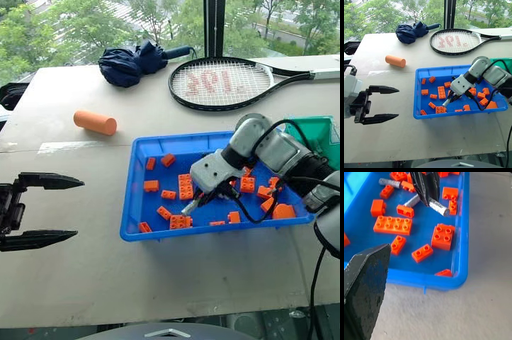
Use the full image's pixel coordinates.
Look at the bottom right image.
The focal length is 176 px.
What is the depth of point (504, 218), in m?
0.325
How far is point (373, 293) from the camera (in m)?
0.074
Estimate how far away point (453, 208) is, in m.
0.308
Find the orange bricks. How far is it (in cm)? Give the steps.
Location: (393, 224)
Edges: (375, 223), (411, 227)
Span in pixels = sqrt((411 - 375)**2 + (227 - 223)**2) = 36 px
Real span ~ 5.9 cm
Distance from the camera = focal length * real span / span in pixels = 176 * 5.9 / 36 = 28.8 cm
